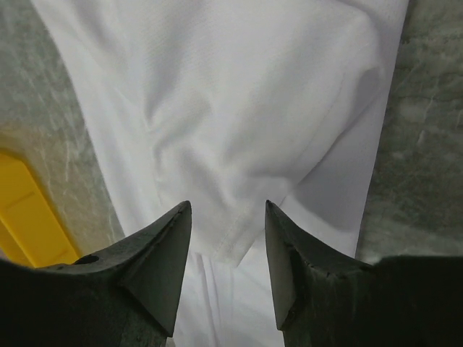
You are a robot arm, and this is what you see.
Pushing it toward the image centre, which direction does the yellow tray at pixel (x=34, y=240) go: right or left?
right

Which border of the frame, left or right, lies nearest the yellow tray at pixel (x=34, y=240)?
left

